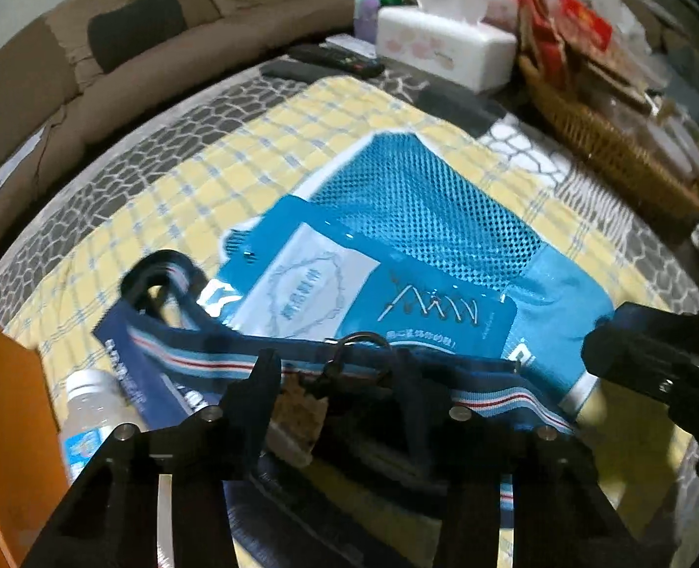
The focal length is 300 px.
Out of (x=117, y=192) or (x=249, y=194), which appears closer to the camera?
(x=249, y=194)

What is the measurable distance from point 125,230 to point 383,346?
0.807ft

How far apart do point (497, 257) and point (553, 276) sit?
0.123 ft

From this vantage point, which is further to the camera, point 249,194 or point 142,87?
point 142,87

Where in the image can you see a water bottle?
[92,414]

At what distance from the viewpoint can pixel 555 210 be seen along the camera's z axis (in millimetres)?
205

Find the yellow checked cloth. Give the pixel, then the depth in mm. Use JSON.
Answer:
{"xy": [190, 169], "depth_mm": 252}

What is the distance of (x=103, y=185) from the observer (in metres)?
0.267

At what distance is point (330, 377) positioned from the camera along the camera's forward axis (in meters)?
0.128

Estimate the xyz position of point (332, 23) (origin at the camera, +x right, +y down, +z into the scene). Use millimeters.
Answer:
(-46, -909, 765)

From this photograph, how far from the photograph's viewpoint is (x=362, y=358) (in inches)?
5.16

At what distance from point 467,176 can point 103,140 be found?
90.1 centimetres

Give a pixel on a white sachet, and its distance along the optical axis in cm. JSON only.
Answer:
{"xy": [308, 286], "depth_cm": 17.0}

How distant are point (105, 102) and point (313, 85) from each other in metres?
0.711

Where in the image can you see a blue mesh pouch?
(411, 208)

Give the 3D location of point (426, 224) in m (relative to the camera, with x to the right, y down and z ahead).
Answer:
(0.048, -0.037, 0.184)

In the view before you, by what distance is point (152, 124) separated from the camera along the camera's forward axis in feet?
1.072

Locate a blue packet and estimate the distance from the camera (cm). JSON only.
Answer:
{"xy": [387, 301], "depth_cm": 15.6}

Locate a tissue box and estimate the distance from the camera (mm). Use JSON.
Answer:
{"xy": [441, 46], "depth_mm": 258}

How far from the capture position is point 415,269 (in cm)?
16.8

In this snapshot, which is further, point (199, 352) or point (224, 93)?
point (224, 93)

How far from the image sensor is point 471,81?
10.64 inches

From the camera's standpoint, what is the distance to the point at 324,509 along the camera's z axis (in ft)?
0.398
